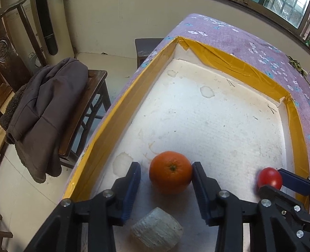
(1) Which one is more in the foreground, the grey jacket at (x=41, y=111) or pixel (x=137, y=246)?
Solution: Pixel (x=137, y=246).
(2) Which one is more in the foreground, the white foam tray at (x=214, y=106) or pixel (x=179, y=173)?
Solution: Pixel (x=179, y=173).
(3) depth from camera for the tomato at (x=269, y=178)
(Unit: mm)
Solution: Approximately 109 mm.
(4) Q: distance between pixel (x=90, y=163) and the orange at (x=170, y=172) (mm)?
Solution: Approximately 58 mm.
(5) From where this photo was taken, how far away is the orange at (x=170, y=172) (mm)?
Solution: Approximately 102 mm.
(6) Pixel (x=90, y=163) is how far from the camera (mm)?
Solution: Approximately 94 mm.
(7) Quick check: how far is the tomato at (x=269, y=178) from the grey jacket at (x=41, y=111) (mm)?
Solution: Approximately 603 mm.
